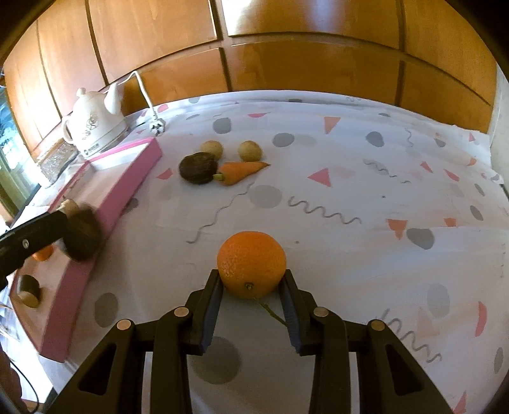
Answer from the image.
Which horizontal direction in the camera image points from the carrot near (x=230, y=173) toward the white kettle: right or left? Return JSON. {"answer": "left"}
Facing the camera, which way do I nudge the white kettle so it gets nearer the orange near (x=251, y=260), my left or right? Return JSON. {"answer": "left"}
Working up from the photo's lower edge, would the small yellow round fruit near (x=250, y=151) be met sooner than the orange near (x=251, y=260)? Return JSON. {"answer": "no"}
